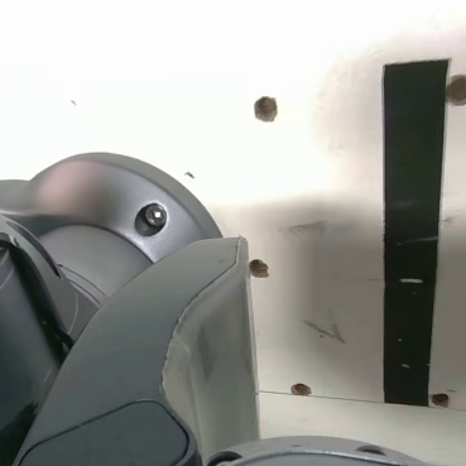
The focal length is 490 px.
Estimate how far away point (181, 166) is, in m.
0.196
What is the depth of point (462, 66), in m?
0.153
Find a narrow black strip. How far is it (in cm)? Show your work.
Position in the image: (413, 226)
Endpoints: (384, 230), (438, 233)
Apparent size = √((438 - 384)² + (233 - 230)²) = 54 px
Real size ≈ 2.0 cm
Distance = focal length · real size / apparent size = 490 · 2.0 / 54 = 18.1 cm
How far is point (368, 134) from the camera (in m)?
0.171
